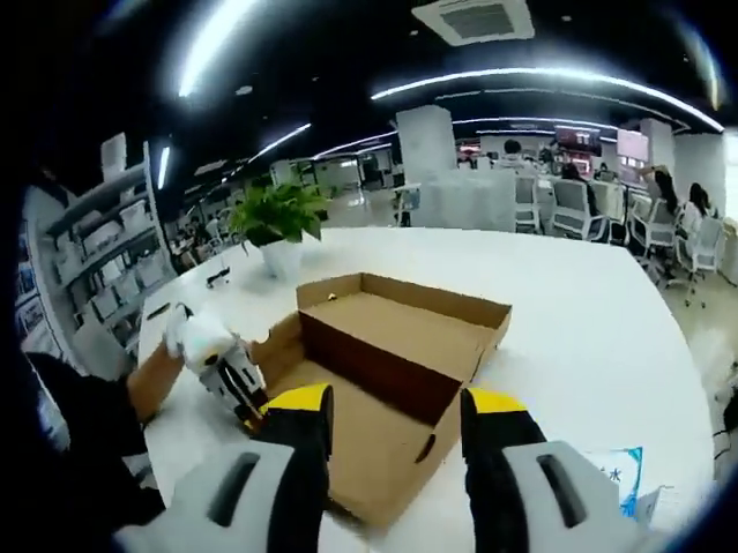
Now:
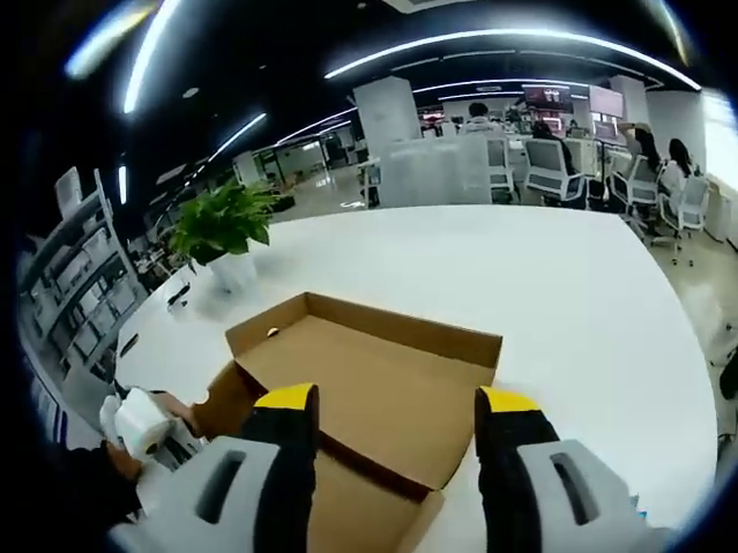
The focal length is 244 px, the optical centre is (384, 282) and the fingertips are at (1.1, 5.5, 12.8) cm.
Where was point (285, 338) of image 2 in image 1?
[342, 303]
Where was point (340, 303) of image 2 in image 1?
[390, 280]
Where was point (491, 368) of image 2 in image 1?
[497, 330]
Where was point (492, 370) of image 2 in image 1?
[498, 333]
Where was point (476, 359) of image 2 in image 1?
[486, 322]
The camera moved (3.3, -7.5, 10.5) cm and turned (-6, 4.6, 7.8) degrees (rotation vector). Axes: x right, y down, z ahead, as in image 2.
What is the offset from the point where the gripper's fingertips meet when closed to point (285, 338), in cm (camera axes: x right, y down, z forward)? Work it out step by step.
In image 1: (342, 303)
Lens distortion: too large to triangulate
Depth by eye ≈ 31.6 cm
Right of the camera ≈ -13.9 cm
Down from the camera ≈ 7.9 cm
From the fingertips = (right, down, depth) - fingertips = (-13.9, 7.9, 31.6) - (1.1, 5.5, 12.8) = (-15.0, 2.4, 18.8) cm
Is that point where the fingertips would close? no
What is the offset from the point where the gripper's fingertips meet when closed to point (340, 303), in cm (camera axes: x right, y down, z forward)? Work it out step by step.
In image 1: (390, 280)
Lens distortion: small
Corrected for the turn = (390, 280) rotated by (6, -4.6, -7.8) degrees = (368, 255)
Parallax in y = 255 - 303 = -48 px
Pixels from centre = 255 - 282 = -27 px
Depth = (focal length · move down - pixels from centre · move ahead) / parallax = (244 · (-7.5) - (-27) · 10.5) / (-48) = (-1830 - (-283.5)) / (-48) = -1546.5 / (-48) = 32.2 cm
Right of the camera ≈ -6.0 cm
Down from the camera ≈ 2.8 cm
From the fingertips = (right, down, depth) - fingertips = (-6.0, 2.8, 32.2) - (1.1, 5.5, 12.8) = (-7.1, -2.7, 19.4) cm
Is that point where the fingertips would close? no
